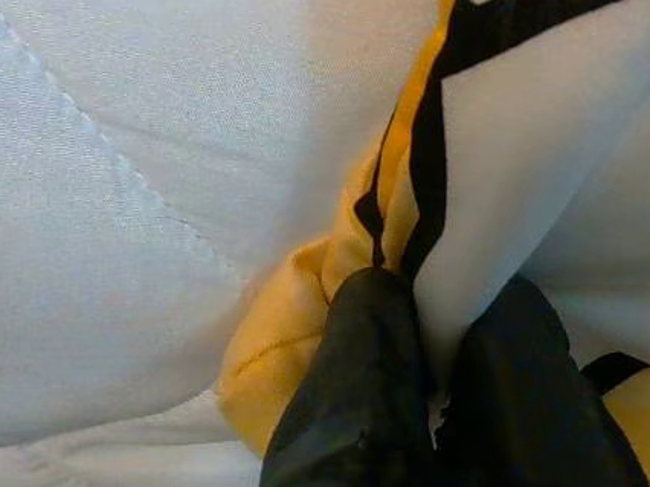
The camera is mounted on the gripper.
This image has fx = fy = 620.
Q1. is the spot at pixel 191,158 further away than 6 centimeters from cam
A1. yes

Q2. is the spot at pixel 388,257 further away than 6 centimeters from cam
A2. yes

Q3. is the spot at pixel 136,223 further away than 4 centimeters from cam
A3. yes

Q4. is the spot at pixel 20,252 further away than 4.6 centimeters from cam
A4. yes

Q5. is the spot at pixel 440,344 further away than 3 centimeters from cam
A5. yes

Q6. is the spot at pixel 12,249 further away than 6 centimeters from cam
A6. yes

